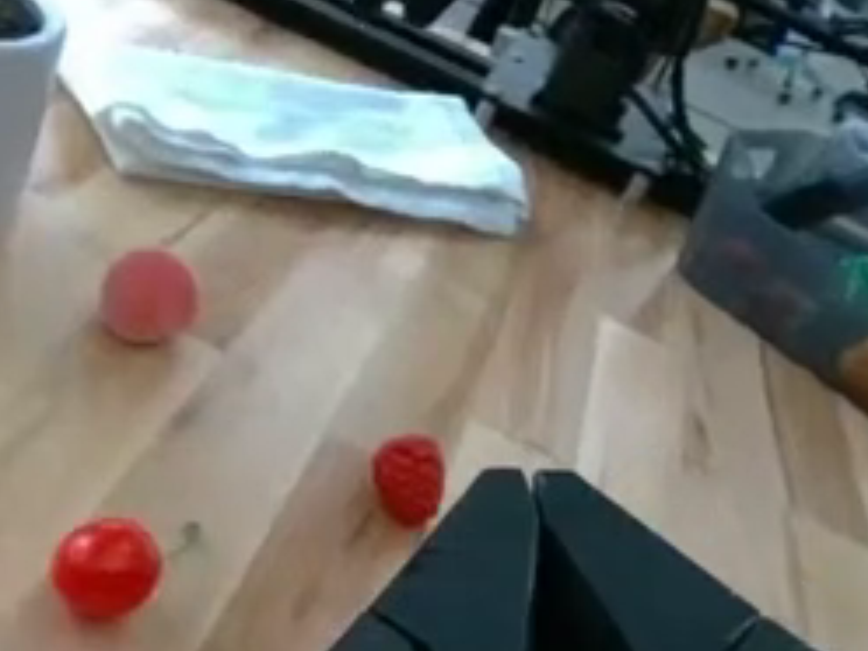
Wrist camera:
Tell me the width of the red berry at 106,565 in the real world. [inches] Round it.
1
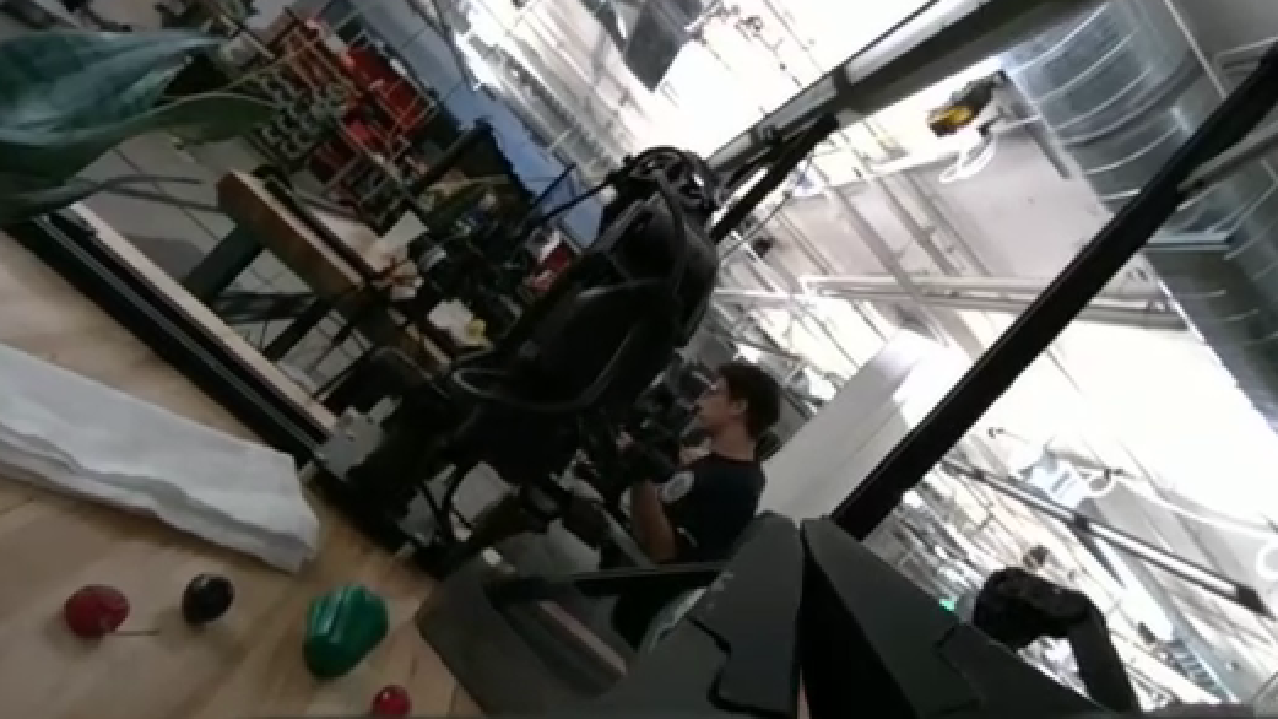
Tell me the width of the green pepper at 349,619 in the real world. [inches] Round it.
2
